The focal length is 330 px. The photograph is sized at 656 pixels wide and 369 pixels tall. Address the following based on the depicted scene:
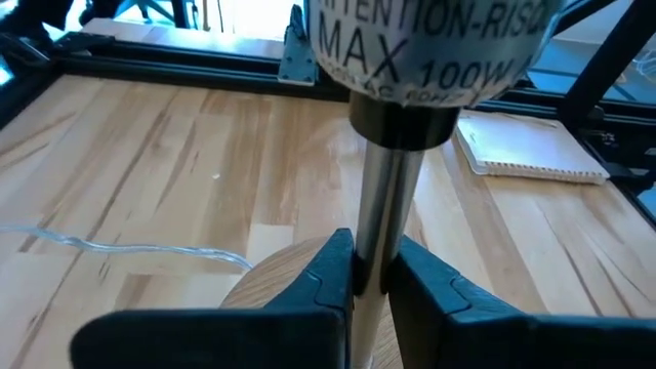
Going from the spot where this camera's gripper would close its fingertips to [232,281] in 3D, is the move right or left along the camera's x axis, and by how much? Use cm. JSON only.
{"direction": "left", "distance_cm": 9.0}

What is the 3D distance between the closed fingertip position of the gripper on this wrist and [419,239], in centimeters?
23.0

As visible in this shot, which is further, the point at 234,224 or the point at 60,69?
the point at 60,69

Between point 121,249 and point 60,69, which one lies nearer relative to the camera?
point 121,249

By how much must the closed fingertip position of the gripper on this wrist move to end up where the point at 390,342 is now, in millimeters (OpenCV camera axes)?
(17, 52, 41)

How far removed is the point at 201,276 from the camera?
26.8 centimetres

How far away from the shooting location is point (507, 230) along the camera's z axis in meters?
0.347

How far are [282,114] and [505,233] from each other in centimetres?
30.1

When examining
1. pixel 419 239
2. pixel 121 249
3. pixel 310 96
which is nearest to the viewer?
pixel 121 249

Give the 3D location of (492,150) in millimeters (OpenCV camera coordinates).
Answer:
(206, -47, 421)

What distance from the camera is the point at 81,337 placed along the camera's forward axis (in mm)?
37

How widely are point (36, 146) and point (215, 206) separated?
0.209 metres

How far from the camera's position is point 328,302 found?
61 mm

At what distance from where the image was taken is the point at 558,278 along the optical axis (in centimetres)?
31.2

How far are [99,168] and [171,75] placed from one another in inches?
7.08

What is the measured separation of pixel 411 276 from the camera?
7.5 cm

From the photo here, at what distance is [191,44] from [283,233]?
381 millimetres

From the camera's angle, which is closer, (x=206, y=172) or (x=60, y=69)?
(x=206, y=172)

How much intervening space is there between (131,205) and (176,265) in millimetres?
84

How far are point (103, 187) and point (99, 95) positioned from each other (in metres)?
0.170

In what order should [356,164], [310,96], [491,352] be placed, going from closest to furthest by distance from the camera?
[491,352] → [356,164] → [310,96]

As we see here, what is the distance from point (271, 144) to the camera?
39.4cm

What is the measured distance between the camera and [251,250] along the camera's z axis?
290 mm

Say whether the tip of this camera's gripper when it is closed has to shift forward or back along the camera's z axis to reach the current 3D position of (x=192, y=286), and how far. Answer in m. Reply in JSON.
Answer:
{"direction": "forward", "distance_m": 0.152}

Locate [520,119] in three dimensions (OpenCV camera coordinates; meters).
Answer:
(0.279, -0.100, 0.486)

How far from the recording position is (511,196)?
385 mm

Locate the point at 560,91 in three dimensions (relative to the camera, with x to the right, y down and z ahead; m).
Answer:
(0.368, -0.153, 0.527)
